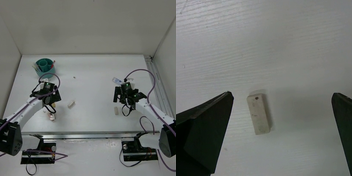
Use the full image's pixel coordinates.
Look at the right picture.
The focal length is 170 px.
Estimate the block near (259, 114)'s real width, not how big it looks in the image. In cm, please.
2.0 cm
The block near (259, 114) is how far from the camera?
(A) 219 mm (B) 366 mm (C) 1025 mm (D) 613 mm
(A) 219 mm
